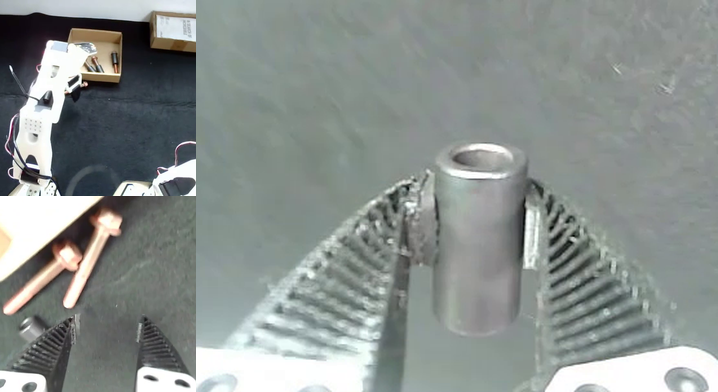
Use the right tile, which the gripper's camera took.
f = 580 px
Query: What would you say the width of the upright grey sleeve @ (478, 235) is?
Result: About 19 mm across.
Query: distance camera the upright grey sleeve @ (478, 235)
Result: The depth is 122 mm.
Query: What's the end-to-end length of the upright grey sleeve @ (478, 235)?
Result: Looks like 42 mm.
